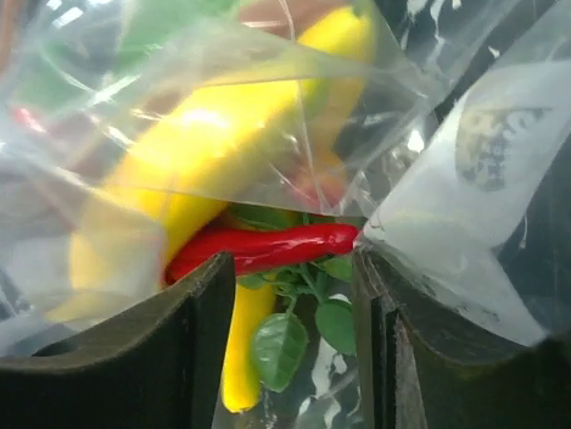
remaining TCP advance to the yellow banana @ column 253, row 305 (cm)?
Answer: 1.4 centimeters in the pointing direction.
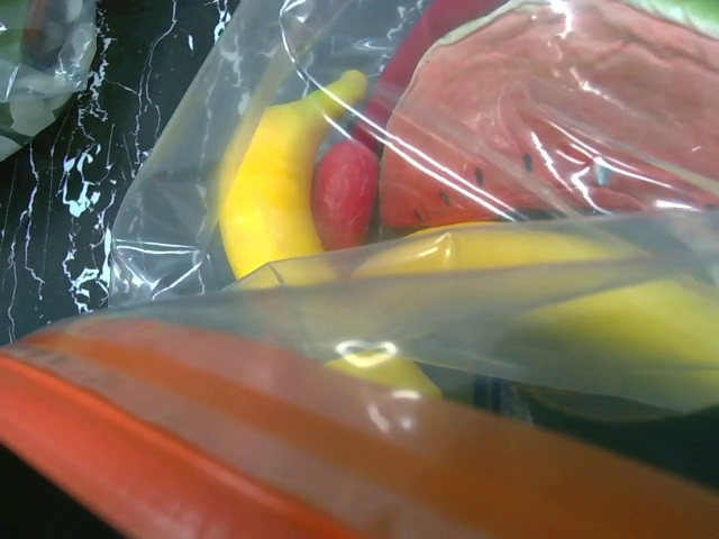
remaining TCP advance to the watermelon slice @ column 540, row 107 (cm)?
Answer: 8.5 centimeters in the pointing direction.
